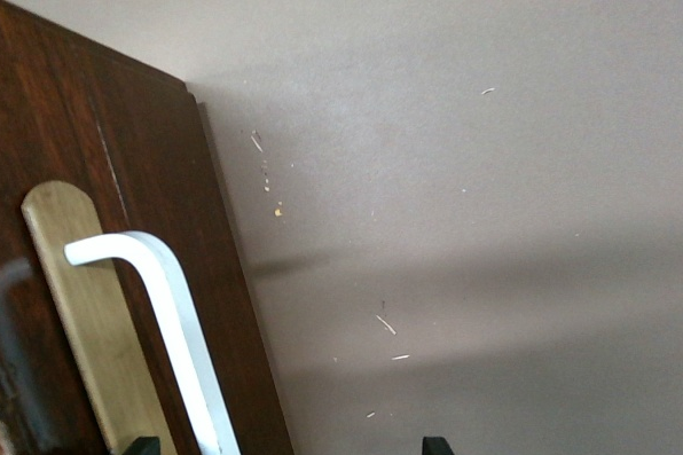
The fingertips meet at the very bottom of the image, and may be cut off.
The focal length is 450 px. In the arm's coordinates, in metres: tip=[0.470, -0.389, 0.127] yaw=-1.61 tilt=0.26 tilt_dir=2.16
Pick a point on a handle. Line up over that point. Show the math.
Handle: pixel (196, 379)
Going straight down, the gripper lands at: (347, 326)
Error right in the image ≈ -0.026 m
Error up in the image ≈ 0.035 m (measured in the arm's xy plane; from this camera angle, the point appears below the landing spot)
Image right, in the arm's axes = (cos(yaw), sin(yaw)) = (cos(-1.61), sin(-1.61)) = (-0.039, -0.999)
Image up, in the arm's axes = (-sin(yaw), cos(yaw)) = (0.999, -0.039)
Move = error right × image right + error up × image up = -0.026 × (-0.039, -0.999) + 0.035 × (0.999, -0.039) = (0.036, 0.025) m
Target = tip + move = (0.470, -0.389) + (0.036, 0.025) = (0.506, -0.364) m
Distance to move = √(0.036² + 0.025²) = 0.044 m
Lined up already (within 0.02 m)? 0.044 ≥ 0.02, so no
